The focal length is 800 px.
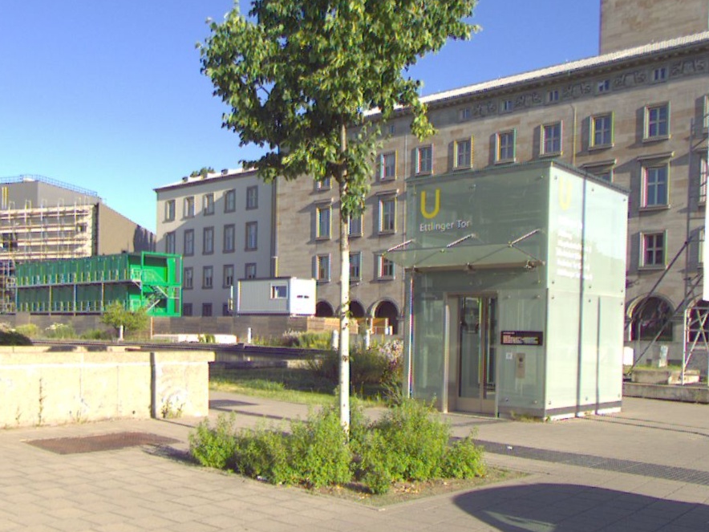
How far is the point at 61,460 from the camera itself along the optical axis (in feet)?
23.7

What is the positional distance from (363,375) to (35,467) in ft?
43.9

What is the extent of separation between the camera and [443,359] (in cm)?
1526

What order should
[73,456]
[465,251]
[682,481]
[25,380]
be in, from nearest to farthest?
[73,456] < [682,481] < [25,380] < [465,251]

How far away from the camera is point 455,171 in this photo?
50.3 ft

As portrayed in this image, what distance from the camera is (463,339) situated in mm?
15432

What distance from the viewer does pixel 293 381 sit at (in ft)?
59.5

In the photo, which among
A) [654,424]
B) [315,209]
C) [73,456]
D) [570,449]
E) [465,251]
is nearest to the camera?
[73,456]

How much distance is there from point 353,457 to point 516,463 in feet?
6.29

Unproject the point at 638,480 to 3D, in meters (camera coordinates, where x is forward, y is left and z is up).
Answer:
(8.35, -2.74, -2.05)

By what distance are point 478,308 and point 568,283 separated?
1906mm

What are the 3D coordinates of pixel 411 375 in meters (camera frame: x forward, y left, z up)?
(15.40, -1.04, -2.01)

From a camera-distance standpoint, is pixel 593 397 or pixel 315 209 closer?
pixel 593 397

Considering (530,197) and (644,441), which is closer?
(644,441)

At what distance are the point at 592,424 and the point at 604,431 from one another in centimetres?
94

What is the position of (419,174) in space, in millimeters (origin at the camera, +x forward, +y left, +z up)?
(15815, -1147, 1637)

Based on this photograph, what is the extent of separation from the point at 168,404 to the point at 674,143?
53.2 metres

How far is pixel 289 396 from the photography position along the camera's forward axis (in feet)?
51.0

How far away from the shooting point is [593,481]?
8.13 meters

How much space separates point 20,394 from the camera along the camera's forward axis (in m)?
9.35

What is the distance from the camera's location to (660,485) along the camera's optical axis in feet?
26.7

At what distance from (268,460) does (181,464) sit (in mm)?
870

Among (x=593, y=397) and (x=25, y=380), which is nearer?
(x=25, y=380)
